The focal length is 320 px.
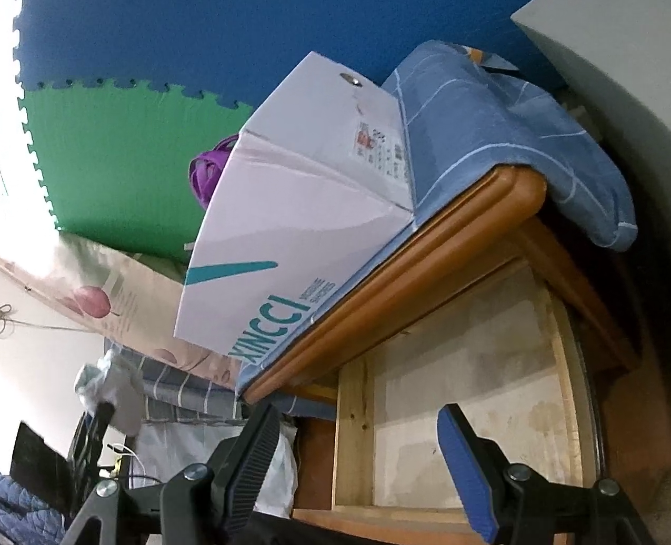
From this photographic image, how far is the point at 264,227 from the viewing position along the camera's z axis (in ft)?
0.659

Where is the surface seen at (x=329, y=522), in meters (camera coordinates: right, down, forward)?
(-0.011, 0.274, 0.279)

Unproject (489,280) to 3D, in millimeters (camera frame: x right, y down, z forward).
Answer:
(199, 5, 388)

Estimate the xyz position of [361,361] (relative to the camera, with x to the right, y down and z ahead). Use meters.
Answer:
(0.045, 0.153, 0.542)

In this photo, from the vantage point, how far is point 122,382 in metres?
0.269

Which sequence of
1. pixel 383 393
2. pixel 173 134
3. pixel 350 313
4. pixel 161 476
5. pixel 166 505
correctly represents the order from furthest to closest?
pixel 161 476, pixel 173 134, pixel 383 393, pixel 350 313, pixel 166 505

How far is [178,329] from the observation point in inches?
12.97

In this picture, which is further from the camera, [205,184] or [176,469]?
[176,469]

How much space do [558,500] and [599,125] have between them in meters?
0.429

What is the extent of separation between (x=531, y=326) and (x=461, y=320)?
11.6cm

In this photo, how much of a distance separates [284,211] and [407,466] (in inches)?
15.01

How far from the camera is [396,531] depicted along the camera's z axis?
199 millimetres

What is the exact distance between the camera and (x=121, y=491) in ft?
0.201

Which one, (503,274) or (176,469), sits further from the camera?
(176,469)

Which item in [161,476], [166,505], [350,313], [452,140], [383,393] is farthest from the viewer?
[161,476]

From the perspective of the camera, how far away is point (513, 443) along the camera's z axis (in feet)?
0.868

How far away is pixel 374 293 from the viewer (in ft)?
0.711

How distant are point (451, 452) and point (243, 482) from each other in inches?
2.69

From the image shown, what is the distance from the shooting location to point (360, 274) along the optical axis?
22.3 centimetres

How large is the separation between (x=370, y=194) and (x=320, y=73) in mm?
167

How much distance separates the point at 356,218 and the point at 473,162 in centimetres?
7.6

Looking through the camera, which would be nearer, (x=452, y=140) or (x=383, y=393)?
(x=452, y=140)

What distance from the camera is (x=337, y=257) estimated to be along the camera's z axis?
0.220 m
